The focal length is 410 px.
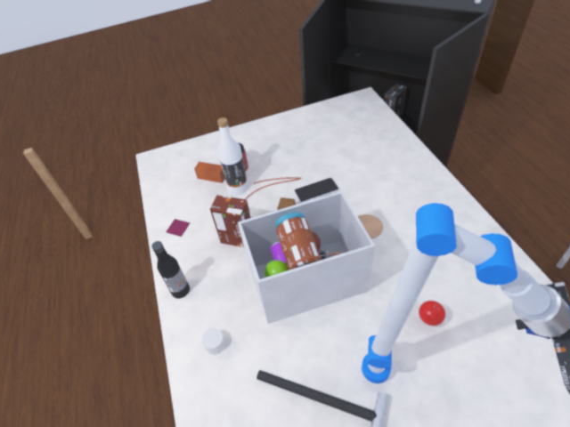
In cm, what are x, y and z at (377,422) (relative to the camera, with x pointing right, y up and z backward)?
(20.6, -47.1, -94.4)

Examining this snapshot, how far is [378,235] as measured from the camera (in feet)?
4.304

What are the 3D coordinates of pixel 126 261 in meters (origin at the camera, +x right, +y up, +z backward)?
(-0.955, -0.294, -2.435)

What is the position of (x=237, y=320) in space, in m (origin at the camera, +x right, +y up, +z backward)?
(-0.135, -0.303, -1.158)

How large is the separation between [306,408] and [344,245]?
1.574ft

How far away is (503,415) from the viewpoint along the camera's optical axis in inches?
37.88

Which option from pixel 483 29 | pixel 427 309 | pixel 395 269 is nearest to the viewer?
pixel 427 309

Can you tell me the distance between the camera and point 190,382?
1.053 m

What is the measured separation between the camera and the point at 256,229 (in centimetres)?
114.4

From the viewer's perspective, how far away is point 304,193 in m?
1.448

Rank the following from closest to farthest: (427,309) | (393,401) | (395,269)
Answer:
1. (393,401)
2. (427,309)
3. (395,269)

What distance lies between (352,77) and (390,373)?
1627 millimetres

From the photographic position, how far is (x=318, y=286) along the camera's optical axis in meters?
1.079

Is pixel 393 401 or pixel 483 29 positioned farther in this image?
pixel 483 29

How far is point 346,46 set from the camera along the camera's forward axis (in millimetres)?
2072

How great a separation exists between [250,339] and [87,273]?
1680mm

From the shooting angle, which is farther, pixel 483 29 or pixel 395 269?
pixel 483 29

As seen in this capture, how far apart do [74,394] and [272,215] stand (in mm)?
1547

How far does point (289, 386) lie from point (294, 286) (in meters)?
0.242

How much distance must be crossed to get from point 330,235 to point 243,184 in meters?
0.379

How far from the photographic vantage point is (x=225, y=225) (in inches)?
49.41

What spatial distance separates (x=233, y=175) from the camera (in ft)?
4.611
